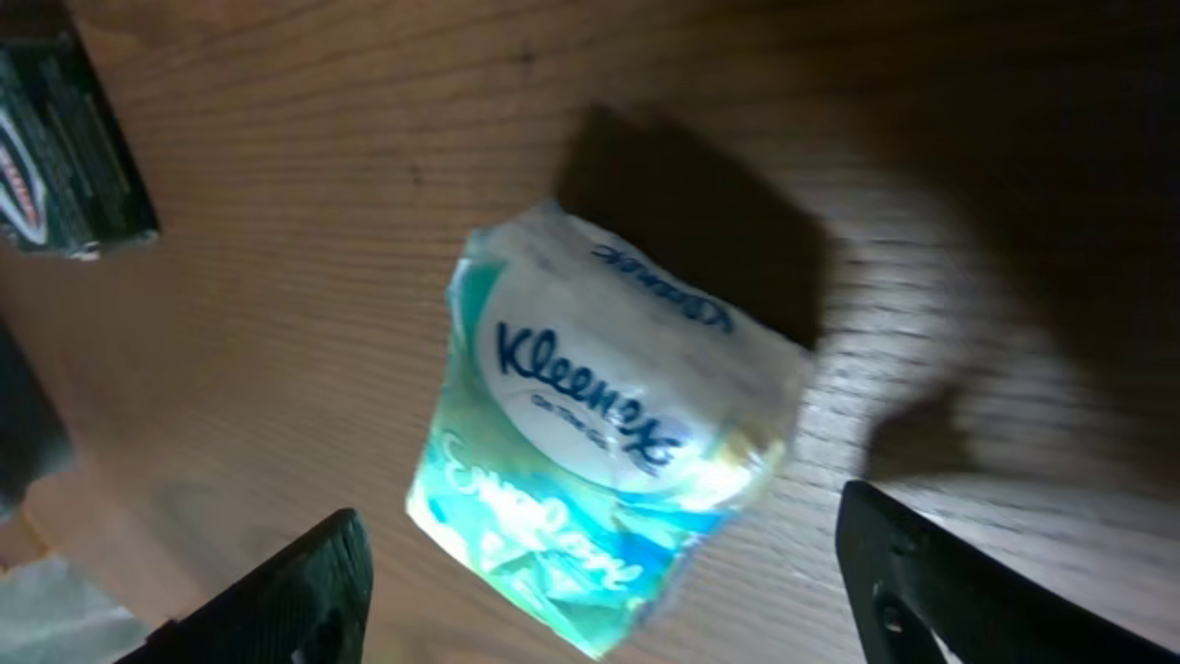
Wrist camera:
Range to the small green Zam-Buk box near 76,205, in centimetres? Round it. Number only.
18
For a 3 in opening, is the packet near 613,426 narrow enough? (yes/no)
Yes
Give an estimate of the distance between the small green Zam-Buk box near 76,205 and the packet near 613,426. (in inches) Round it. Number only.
8
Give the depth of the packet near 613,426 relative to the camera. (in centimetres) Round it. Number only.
8
